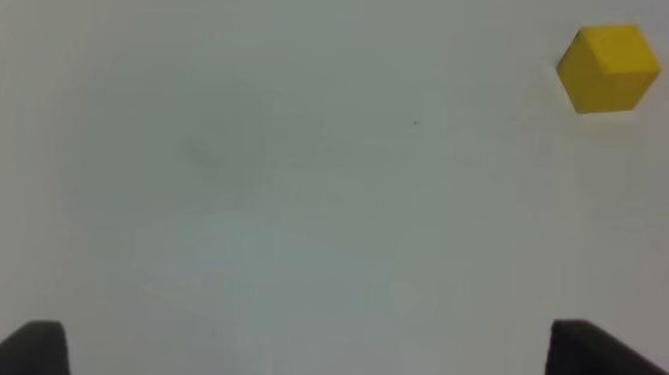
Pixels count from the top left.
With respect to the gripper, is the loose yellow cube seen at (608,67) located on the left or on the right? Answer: right
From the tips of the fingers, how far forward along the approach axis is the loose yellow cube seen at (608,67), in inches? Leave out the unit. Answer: 12.6
